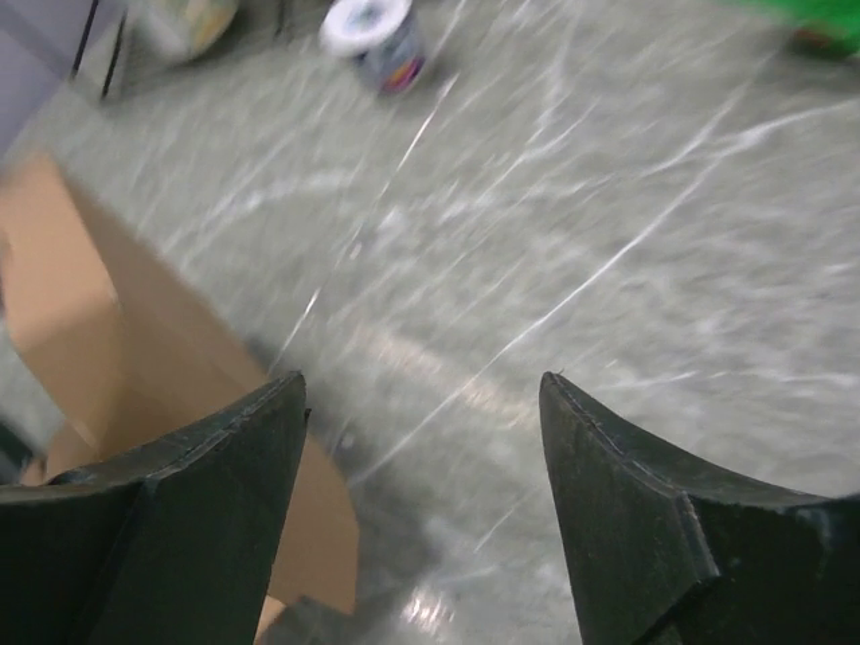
With the paper box @ (129, 352) as the goal, is the required motion of the lid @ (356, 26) to the left or to the right in the image? Answer: left
vertically in the picture, does the paper box @ (129, 352) go down or up to reach the lid? Answer: up
is the paper box @ (129, 352) farther from the camera than the lid or closer? one word please Answer: closer
